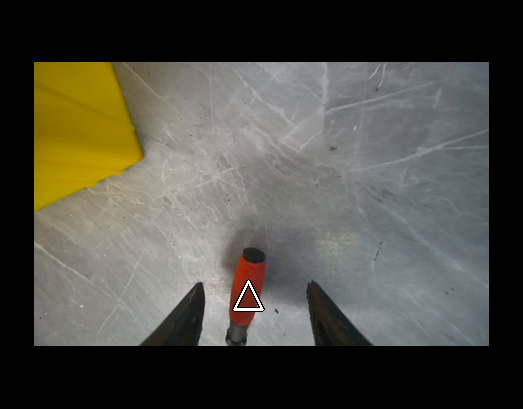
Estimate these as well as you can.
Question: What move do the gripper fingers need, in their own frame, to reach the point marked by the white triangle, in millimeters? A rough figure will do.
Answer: Along the gripper's own axes, the point marked by the white triangle is offset from the fingertips by 4 mm to the left, 1 mm down and 2 mm back.

